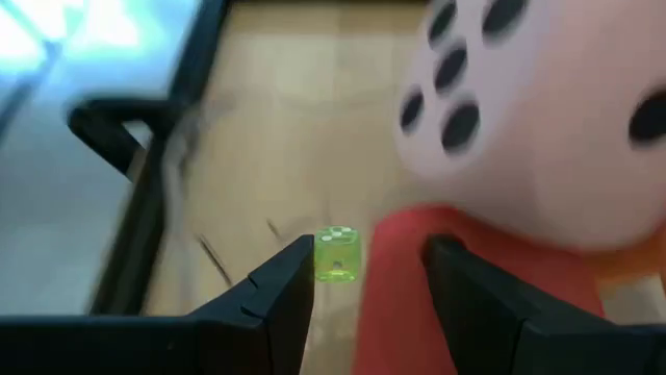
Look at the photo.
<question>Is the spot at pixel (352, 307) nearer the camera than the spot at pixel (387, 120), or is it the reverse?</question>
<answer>the spot at pixel (352, 307)</answer>
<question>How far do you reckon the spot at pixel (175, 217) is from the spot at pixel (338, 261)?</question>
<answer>14.9 centimeters</answer>
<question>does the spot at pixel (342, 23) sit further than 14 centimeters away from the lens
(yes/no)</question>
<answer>yes</answer>
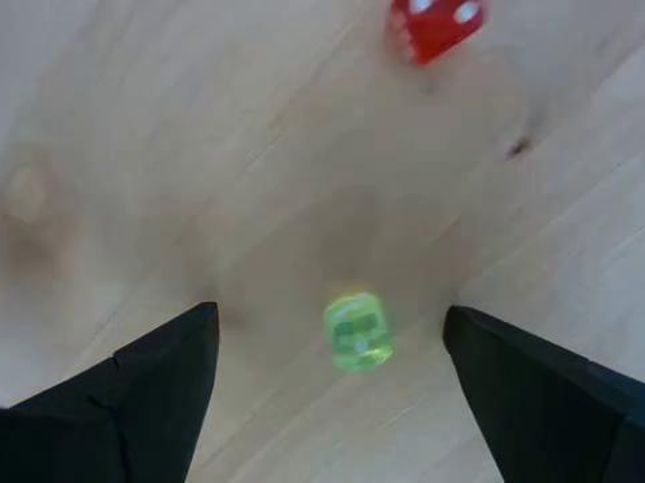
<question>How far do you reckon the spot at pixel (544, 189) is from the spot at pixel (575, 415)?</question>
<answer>6.4 centimeters</answer>
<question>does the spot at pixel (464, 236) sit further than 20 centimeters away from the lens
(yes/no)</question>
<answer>no</answer>
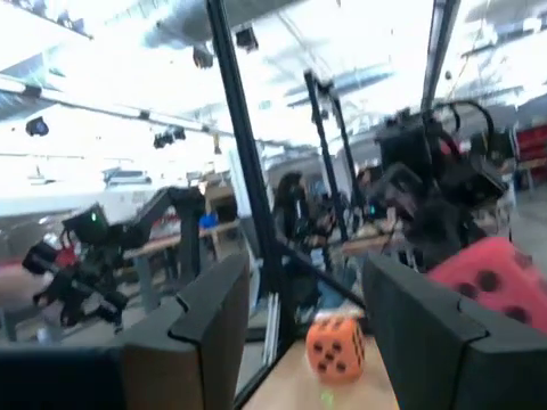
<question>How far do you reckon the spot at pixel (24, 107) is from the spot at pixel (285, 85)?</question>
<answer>313.7 centimeters</answer>
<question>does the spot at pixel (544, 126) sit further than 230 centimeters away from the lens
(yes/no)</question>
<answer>yes</answer>
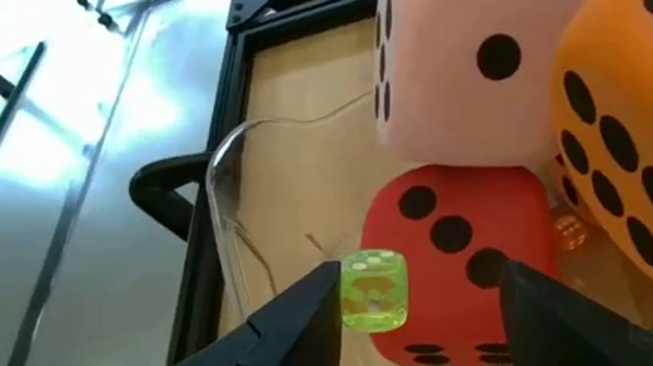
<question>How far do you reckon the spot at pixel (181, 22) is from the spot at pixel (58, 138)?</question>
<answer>77.2 centimeters</answer>
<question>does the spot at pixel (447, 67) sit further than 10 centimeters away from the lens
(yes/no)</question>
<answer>yes</answer>
